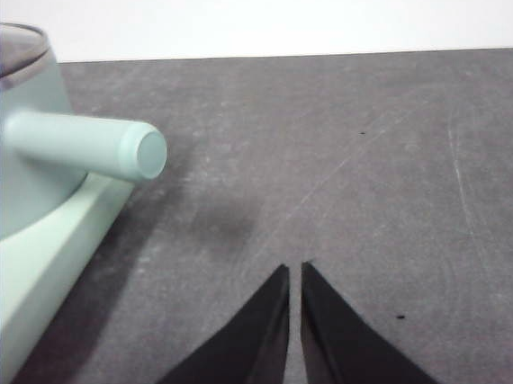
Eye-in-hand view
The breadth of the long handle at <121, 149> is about 2.7 cm.
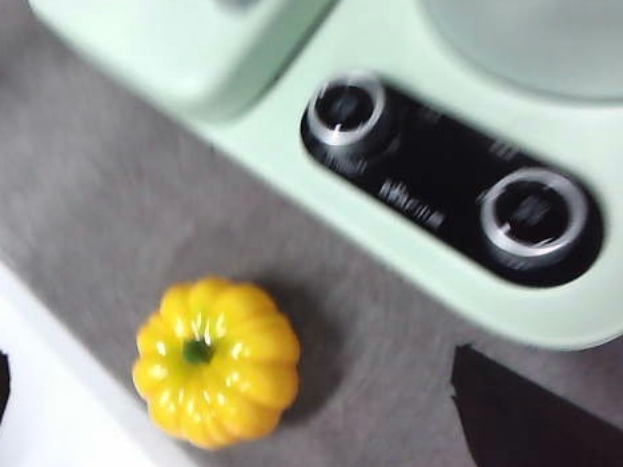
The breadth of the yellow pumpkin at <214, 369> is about 7.9 cm.
